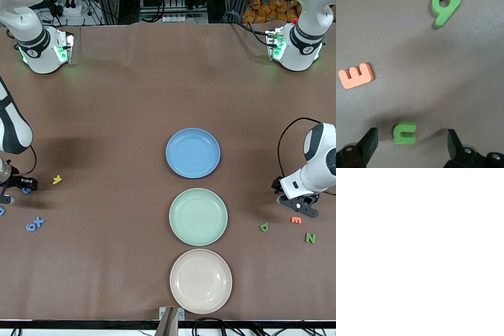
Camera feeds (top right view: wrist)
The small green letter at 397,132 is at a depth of 148 millimeters.
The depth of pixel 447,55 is 145 millimeters.
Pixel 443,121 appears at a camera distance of 154 millimeters.
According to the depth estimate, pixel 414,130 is 147 millimeters from the camera.
